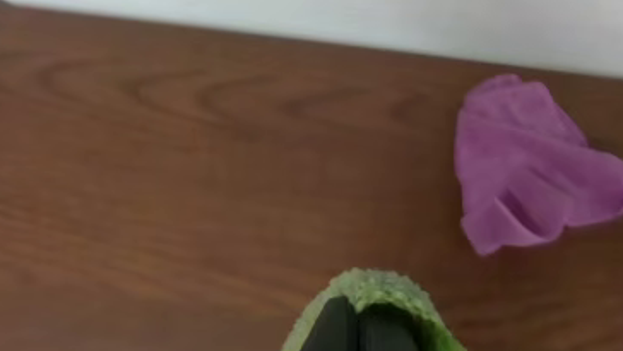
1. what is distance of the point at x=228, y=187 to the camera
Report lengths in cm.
64.3
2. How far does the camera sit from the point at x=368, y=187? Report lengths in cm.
64.2
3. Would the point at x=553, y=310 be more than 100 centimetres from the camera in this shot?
no
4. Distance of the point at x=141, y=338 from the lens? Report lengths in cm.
57.5
